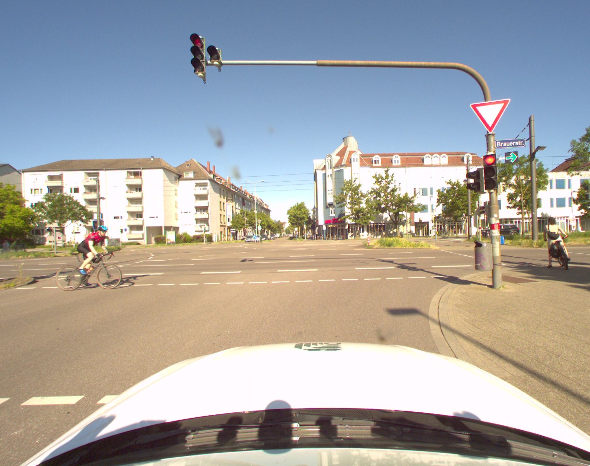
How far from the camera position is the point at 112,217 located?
5857cm

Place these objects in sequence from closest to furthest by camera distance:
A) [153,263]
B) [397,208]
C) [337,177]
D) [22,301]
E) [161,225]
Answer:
[22,301] → [153,263] → [397,208] → [337,177] → [161,225]

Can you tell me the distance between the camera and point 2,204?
180 ft

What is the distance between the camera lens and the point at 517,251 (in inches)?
601

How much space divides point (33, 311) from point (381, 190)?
48736 mm

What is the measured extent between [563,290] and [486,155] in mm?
3317

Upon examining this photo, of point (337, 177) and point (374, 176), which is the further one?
point (337, 177)

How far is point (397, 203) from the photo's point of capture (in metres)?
49.5

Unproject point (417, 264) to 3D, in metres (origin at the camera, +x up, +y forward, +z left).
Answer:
(-1.27, 11.35, -5.05)

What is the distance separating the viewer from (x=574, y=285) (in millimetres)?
6179

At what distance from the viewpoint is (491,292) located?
5.98 m

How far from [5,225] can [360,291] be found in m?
68.8

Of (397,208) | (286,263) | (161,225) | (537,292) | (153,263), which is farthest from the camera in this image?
(161,225)

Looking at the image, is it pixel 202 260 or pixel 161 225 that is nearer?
pixel 202 260

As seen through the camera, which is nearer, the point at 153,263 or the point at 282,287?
the point at 282,287

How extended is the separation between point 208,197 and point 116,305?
62063 millimetres

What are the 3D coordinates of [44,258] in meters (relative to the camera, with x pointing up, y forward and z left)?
(-1.98, 23.63, 19.33)

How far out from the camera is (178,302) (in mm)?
6556

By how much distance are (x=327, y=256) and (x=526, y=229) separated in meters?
23.0

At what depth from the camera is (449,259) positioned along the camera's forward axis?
41.8 ft

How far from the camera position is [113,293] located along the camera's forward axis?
309 inches

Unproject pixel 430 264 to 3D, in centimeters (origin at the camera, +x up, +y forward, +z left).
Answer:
(-126, 1119, -552)

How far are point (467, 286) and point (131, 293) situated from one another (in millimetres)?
8649
